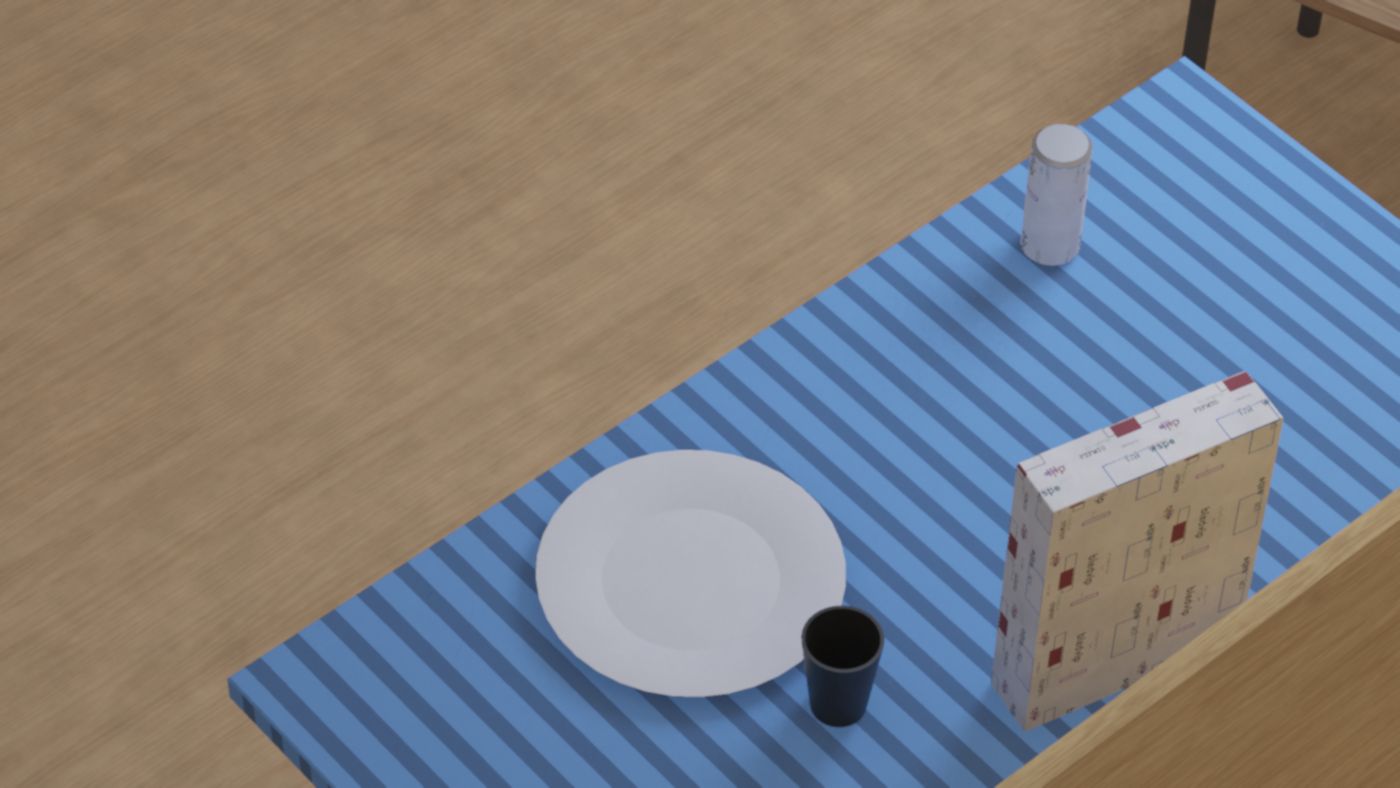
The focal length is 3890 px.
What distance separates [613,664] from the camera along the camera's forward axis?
3.158 meters

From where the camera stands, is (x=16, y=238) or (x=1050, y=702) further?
(x=16, y=238)

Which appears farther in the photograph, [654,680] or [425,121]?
[425,121]

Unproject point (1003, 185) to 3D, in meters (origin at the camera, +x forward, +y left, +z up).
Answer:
(3.523, -0.275, 0.189)

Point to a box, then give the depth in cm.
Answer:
[1131, 546], 300.7 cm

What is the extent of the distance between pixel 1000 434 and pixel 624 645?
39.6 centimetres

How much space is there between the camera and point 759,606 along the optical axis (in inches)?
126.35

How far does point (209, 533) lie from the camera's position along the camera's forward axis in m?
4.233

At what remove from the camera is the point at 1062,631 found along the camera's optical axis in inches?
120.07

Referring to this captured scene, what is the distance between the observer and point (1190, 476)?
2.975 m

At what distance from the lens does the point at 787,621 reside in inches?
125.69

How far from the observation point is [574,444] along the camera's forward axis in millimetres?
4319

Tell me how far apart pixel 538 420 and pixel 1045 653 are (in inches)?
53.85

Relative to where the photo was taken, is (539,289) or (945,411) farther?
(539,289)

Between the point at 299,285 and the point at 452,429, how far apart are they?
0.281 m

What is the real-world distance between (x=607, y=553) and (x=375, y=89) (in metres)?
1.542

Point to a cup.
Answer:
(841, 663)

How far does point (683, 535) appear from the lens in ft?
10.682

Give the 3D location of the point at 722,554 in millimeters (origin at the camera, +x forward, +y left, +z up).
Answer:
(3244, -19, -134)
